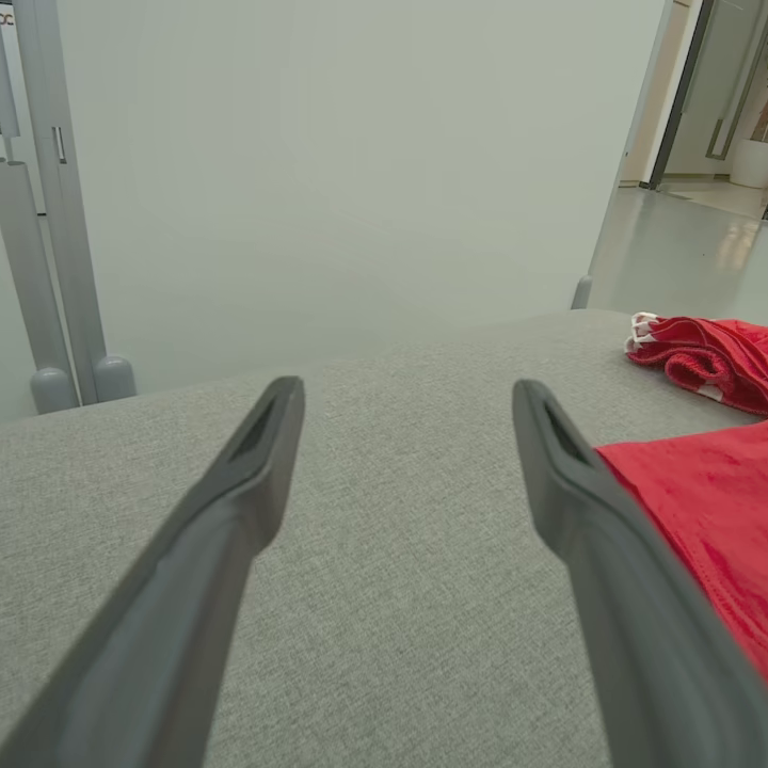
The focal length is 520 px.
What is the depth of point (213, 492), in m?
0.074
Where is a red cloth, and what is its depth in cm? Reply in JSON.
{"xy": [725, 358], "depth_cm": 41.5}
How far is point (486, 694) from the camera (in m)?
0.196
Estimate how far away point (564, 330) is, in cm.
56.6
